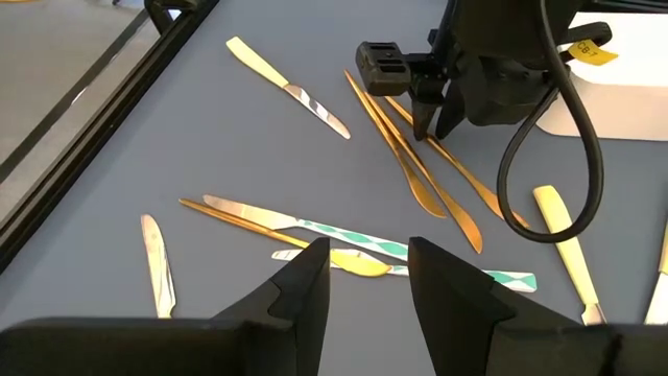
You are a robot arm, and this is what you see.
[request] If someone accidentally deleted half the image and the green-and-white diamond-patterned handle @ [520, 282] vanished, which half went, right or left?
[reply] right
[request] Which appears later when sweeping across the photo from left to right, the green-and-white diamond-patterned handle @ [520, 282] or the gold knife @ [242, 51]?
[reply] the green-and-white diamond-patterned handle
[request] If you rotated this photo by 180 degrees, would the green-and-white diamond-patterned handle @ [520, 282] be the higher of the two, compared with the gold knife @ [242, 51]?
[reply] yes
[request] Sorting items by how far they are from the camera, closest first, does the green-and-white diamond-patterned handle @ [520, 282] come after the gold knife @ [242, 51]?
[reply] no
